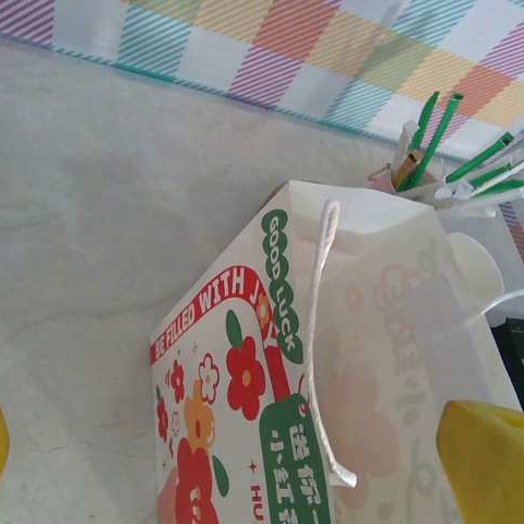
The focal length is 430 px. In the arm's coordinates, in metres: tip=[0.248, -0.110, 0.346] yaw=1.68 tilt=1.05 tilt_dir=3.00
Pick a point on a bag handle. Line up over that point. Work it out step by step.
Bag handle: pixel (341, 475)
Spot straight below the gripper: (62, 495)
Error right in the image ≈ 0.074 m
Error up in the image ≈ -0.003 m
Image right, in the arm's axes = (cos(yaw), sin(yaw)) = (cos(1.68), sin(1.68)) = (-0.109, 0.994)
Image up, in the arm's axes = (-sin(yaw), cos(yaw)) = (-0.994, -0.109)
Move = error right × image right + error up × image up = 0.074 × (-0.109, 0.994) + (-0.003) × (-0.994, -0.109) = (-0.005, 0.074) m
Goal = tip + move = (0.248, -0.110) + (-0.005, 0.074) = (0.243, -0.036) m
Distance to move = √((-0.005)² + 0.074²) = 0.074 m
Already lined up (within 0.02 m)? 0.074 ≥ 0.02, so no
